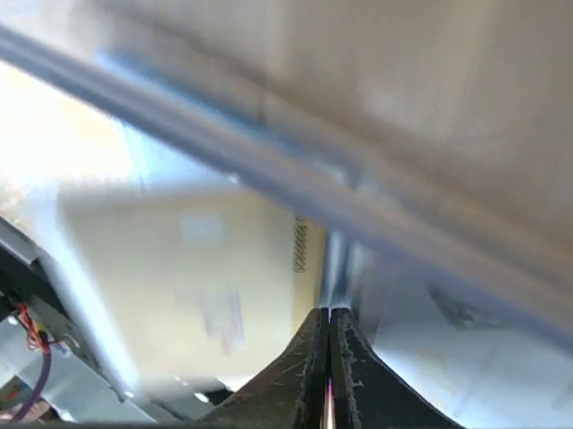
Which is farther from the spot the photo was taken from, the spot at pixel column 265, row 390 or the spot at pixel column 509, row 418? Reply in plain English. The spot at pixel column 509, row 418 is farther.
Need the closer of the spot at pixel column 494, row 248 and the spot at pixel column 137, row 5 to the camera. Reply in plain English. The spot at pixel column 494, row 248 is closer to the camera.
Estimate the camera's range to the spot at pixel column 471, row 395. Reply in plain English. 130mm.
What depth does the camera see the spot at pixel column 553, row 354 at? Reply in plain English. Approximately 102mm.
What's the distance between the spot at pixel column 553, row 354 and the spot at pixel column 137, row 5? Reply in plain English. I get 117mm.
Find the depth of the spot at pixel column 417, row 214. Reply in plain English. Depth: 107mm.
